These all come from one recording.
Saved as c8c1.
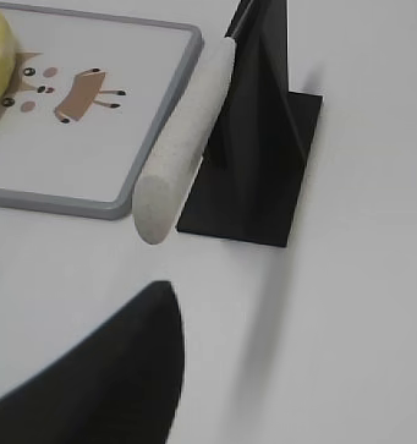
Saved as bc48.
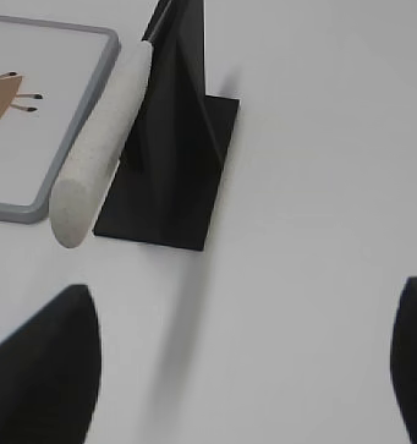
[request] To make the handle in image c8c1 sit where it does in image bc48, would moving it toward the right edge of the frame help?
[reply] no
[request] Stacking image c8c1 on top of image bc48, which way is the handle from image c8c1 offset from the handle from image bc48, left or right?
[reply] right
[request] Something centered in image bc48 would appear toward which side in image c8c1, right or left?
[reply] right
